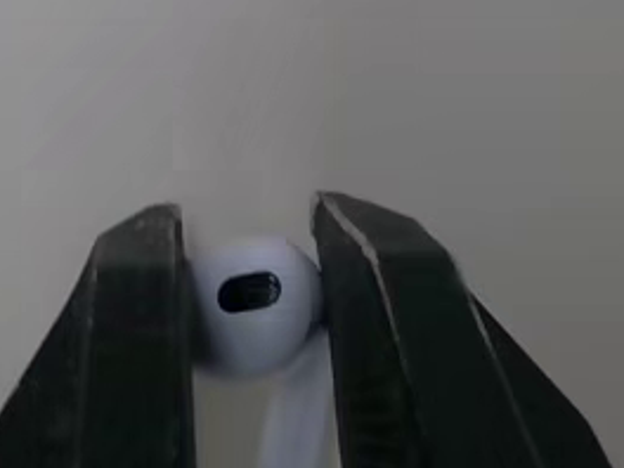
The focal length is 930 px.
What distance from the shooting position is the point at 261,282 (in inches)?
3.69

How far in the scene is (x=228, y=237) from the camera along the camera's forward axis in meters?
0.115

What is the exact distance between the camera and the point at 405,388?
0.070 metres

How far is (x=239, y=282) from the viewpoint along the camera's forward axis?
0.093m

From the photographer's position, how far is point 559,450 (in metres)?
0.069

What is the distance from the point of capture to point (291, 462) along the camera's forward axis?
103 mm

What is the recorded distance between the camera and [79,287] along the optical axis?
0.257ft

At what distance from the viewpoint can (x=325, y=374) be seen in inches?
4.16

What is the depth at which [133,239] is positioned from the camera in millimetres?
82
